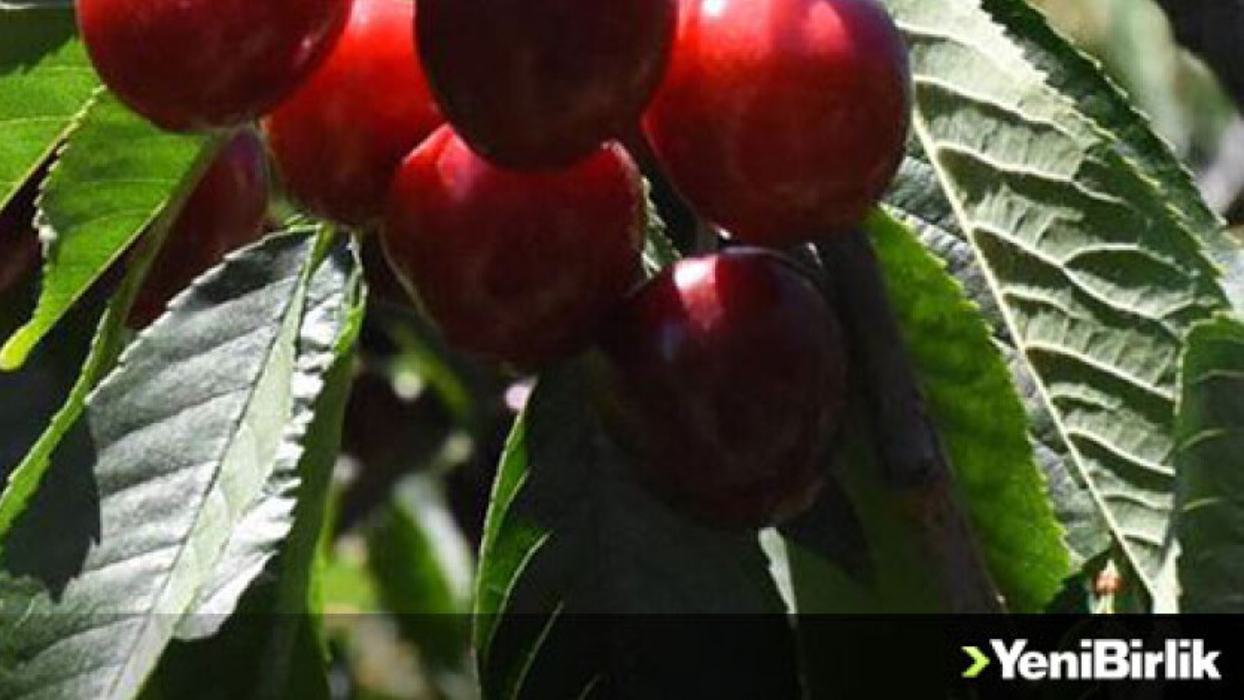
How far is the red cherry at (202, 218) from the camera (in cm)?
99.7
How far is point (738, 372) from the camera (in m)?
0.934
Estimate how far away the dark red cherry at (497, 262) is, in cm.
93.9
